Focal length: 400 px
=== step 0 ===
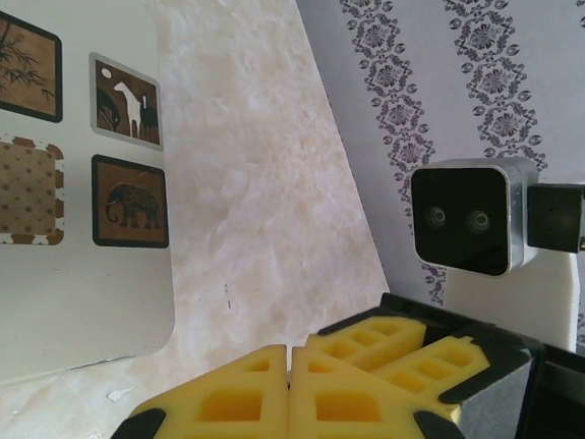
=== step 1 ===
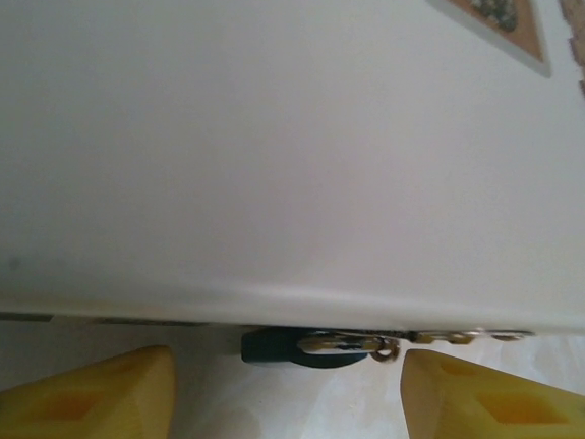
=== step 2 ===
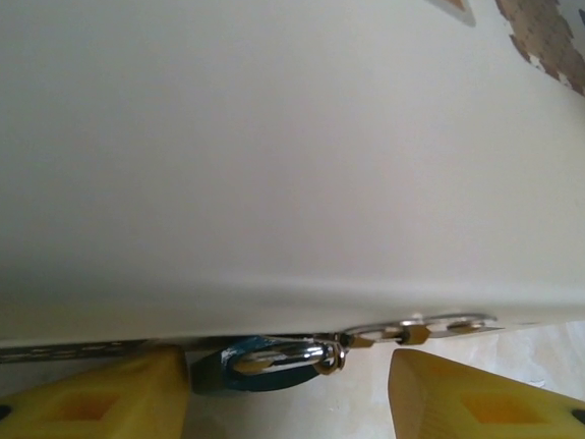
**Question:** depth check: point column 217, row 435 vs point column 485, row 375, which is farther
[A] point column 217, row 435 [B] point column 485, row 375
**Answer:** A

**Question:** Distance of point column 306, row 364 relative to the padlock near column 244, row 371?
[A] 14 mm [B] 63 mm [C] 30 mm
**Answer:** A

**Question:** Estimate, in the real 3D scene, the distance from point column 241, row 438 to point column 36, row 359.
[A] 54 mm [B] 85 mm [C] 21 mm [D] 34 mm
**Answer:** A

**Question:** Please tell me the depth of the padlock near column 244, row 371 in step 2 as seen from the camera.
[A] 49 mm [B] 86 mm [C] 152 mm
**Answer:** B

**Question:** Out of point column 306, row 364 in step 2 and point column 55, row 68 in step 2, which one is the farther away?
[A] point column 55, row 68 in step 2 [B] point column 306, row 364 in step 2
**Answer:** B

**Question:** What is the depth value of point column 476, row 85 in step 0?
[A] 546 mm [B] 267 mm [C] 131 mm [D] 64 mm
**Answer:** A

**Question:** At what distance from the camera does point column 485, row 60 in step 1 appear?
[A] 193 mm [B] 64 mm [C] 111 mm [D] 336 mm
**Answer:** B

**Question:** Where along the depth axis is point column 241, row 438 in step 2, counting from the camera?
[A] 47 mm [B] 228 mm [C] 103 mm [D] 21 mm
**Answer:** C

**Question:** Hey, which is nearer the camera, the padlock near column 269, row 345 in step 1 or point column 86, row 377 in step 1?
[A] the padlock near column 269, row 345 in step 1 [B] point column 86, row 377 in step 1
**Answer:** B

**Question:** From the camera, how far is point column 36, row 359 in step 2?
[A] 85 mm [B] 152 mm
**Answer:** A

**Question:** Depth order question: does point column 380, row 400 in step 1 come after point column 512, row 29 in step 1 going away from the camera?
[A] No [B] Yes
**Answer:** B

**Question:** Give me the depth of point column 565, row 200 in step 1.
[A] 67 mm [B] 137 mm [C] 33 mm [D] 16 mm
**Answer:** A

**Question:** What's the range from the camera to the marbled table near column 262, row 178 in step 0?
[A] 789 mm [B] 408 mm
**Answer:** B

